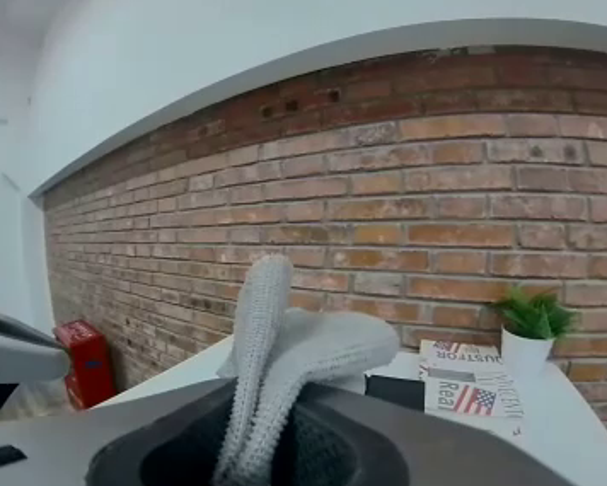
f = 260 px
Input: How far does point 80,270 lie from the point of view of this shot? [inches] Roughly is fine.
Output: roughly 49 in
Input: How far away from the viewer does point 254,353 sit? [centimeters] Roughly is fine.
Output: roughly 9 cm
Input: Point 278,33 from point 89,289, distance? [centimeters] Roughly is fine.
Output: roughly 162 cm
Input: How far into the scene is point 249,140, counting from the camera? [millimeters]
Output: roughly 721 mm
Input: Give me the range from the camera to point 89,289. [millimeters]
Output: roughly 1214 mm
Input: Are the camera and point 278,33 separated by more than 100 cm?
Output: no
